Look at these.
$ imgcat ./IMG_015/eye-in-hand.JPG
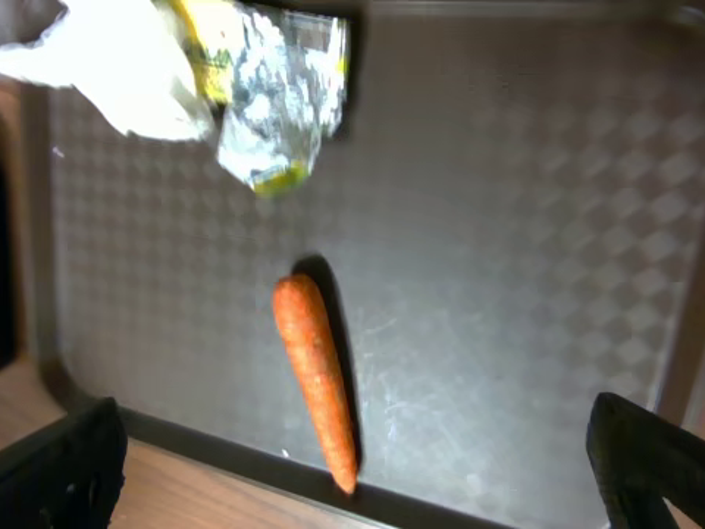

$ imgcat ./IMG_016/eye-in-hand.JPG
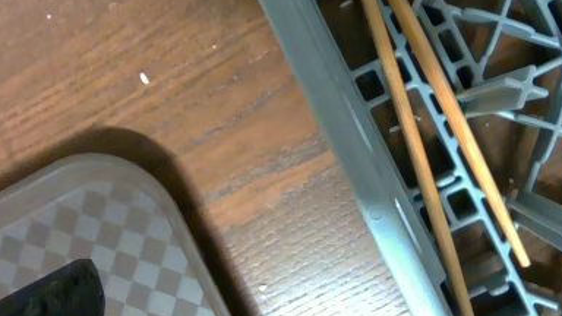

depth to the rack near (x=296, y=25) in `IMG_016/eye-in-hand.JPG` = 13.8 cm
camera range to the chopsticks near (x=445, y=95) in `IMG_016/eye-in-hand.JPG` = 19.6 cm
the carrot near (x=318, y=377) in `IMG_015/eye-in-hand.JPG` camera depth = 26.4 cm
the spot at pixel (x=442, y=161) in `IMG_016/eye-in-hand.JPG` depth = 21.5 cm
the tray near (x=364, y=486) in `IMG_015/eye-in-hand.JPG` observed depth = 29.6 cm
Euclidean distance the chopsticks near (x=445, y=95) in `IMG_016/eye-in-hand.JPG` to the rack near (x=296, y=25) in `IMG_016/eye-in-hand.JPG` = 8.9 cm
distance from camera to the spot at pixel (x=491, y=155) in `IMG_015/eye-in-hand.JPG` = 23.7 cm
